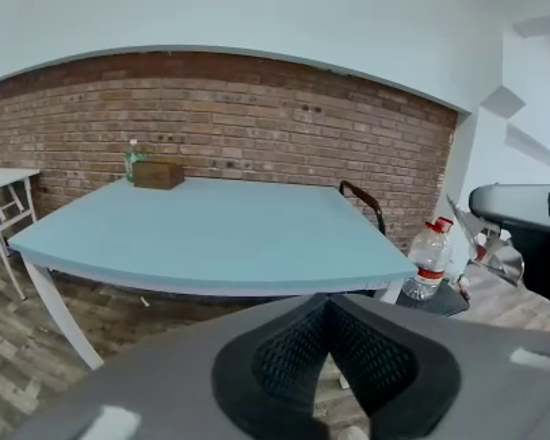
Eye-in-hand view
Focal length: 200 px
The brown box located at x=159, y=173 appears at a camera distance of 0.876 m.
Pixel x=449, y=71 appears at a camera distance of 0.727 m.
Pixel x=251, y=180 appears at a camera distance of 1.153 m.
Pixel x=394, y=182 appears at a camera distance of 1.169 m.
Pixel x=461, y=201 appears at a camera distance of 1.036 m.
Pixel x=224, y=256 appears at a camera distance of 0.511 m.
